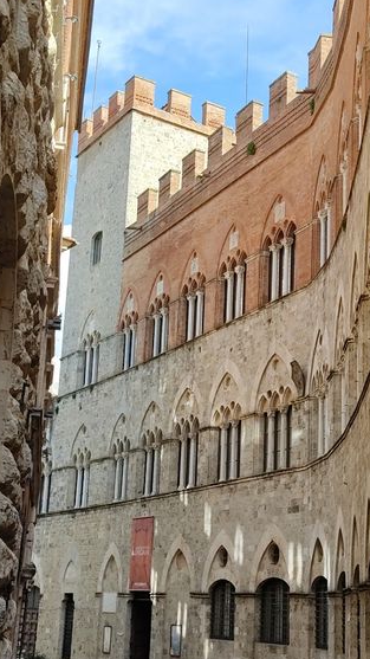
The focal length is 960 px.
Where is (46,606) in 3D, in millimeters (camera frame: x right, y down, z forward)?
(-4761, 9541, 32959)

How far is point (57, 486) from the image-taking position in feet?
113

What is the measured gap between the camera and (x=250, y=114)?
90.4 ft

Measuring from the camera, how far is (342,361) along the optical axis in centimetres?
1861

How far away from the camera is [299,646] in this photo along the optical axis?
20562 mm

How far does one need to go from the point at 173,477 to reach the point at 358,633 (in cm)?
1276

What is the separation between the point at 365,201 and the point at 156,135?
20.7 metres

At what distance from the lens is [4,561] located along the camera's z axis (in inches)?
250

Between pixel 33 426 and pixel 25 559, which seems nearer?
pixel 33 426

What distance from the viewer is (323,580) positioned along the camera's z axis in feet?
65.8

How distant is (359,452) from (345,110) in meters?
7.91

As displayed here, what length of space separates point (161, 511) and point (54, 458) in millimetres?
8425

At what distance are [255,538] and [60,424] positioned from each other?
13.8 m

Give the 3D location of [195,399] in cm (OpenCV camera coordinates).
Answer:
(31, 201, 2749)

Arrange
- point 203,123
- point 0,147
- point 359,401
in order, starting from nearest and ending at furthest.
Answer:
point 0,147
point 359,401
point 203,123

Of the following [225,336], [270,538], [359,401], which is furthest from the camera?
[225,336]

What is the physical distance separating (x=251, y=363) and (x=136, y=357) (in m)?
7.22

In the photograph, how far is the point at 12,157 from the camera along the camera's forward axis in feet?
17.4

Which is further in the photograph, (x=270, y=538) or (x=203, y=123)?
(x=203, y=123)

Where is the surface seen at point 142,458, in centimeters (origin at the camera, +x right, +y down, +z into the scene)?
(-132, 403, 2983)

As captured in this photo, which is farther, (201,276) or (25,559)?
(201,276)

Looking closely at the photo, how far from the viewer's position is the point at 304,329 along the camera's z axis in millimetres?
22906

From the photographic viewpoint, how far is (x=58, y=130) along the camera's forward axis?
13921 millimetres
